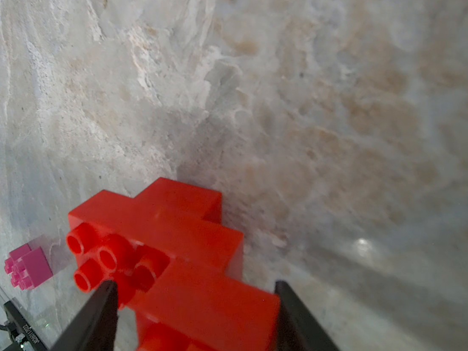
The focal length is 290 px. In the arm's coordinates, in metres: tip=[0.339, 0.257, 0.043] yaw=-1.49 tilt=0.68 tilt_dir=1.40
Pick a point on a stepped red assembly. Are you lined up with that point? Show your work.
Stepped red assembly: at (153, 242)
Where the gripper would land if lowered straight down: (247, 247)
Gap right in the image: about -0.015 m
Gap up in the image: about 0.017 m
Image right, in the arm's axes = (cos(yaw), sin(yaw)) = (cos(-1.49), sin(-1.49)) = (0.081, -0.997)
Image up, in the arm's axes = (-sin(yaw), cos(yaw)) = (0.997, 0.081)
Move = gap right * image right + gap up * image up = -0.015 * (0.081, -0.997) + 0.017 * (0.997, 0.081) = (0.016, 0.016) m
New position = tip + move = (0.339, 0.257) + (0.016, 0.016) = (0.355, 0.273) m
Length of the move = sqrt(0.016^2 + 0.016^2) = 0.023 m
Lined up (within 0.02 m)? 0.023 >= 0.02, so no
